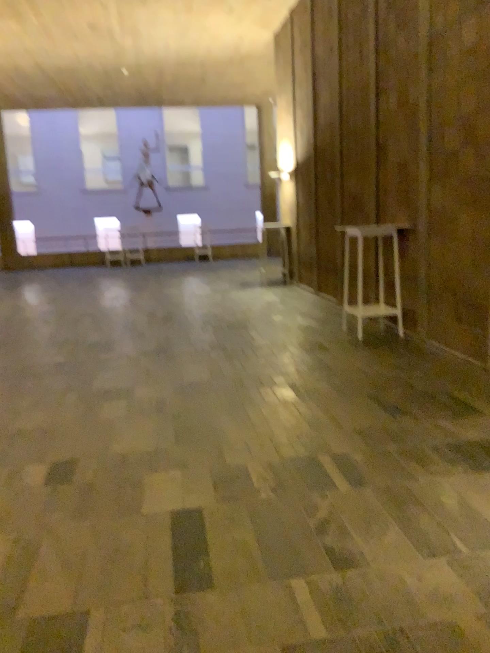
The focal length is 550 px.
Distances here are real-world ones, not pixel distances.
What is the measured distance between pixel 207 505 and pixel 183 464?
0.49m

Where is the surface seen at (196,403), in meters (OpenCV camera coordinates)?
(-0.36, 0.63, 4.12)

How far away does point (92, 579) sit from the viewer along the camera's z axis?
84.4 inches

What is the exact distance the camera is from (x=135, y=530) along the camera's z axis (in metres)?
2.46

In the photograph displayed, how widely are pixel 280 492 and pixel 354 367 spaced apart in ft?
7.53

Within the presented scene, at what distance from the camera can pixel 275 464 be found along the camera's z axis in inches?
121

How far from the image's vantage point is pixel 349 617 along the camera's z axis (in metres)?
1.88

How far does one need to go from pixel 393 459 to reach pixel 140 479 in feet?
4.60

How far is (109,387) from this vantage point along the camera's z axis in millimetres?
4562

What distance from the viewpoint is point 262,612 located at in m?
1.92

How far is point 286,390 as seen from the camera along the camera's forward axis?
170 inches

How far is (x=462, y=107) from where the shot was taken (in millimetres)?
4629

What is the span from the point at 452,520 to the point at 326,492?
0.59 m

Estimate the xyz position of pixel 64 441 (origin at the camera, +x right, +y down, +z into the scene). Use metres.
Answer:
(-1.16, 0.79, 3.53)

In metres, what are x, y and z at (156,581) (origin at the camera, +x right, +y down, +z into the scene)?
(-0.34, 1.01, 2.11)

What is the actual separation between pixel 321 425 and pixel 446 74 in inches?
128

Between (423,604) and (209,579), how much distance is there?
30.9 inches

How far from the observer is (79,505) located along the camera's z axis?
2.72m
